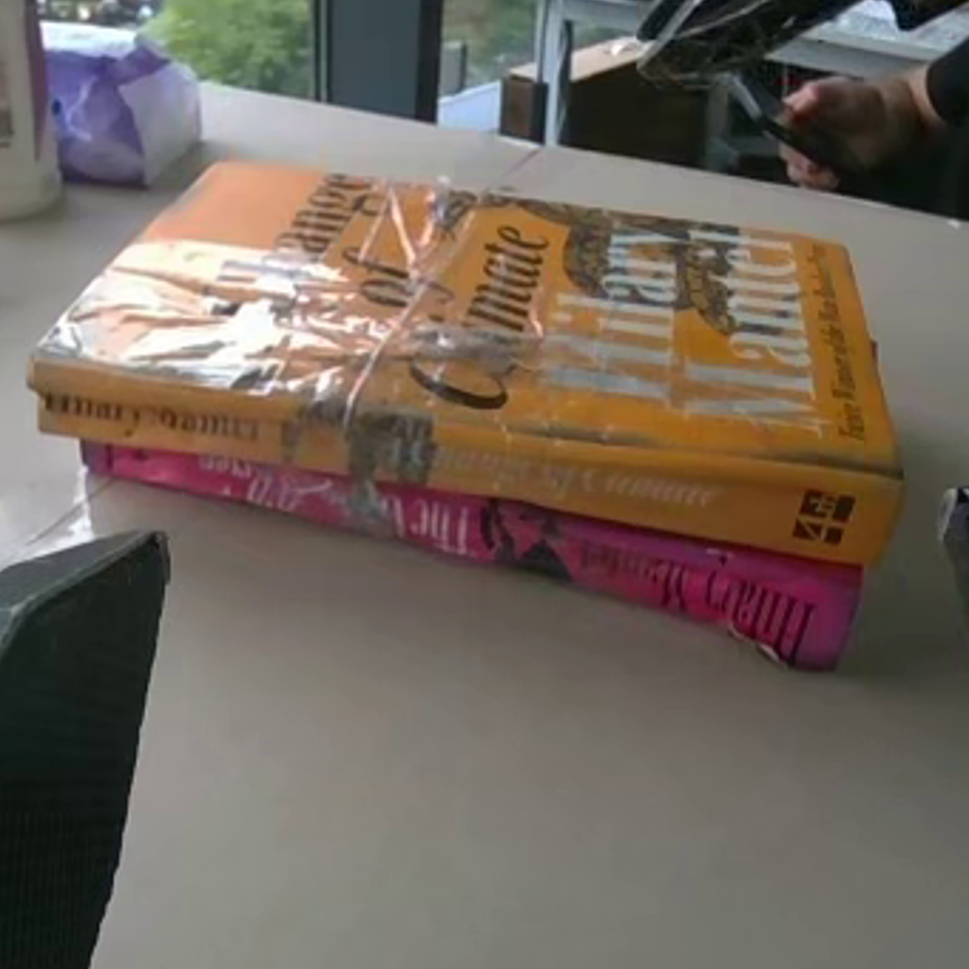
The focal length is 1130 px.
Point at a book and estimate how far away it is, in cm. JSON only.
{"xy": [660, 373], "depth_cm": 31.0}
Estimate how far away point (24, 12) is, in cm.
50.5
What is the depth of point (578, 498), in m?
0.29
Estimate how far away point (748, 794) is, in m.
0.26
